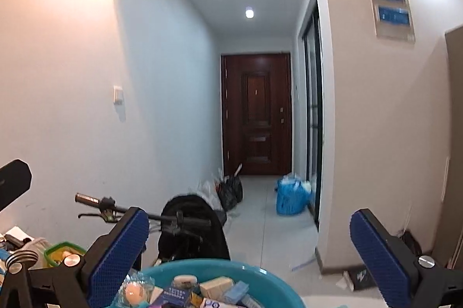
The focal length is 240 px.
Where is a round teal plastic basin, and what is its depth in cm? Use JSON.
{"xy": [288, 305], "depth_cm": 32.6}
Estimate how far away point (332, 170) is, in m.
1.414
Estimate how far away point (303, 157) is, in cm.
319.3
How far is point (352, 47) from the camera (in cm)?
129.1
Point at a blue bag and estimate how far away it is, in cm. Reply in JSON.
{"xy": [290, 194], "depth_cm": 258.0}
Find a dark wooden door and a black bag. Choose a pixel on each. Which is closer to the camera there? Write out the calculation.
Dark wooden door: pixel (256, 110), depth ≈ 401.1 cm
Black bag: pixel (231, 190), depth ≈ 288.1 cm
Compare the depths: 288.1 < 401.1
Answer: black bag
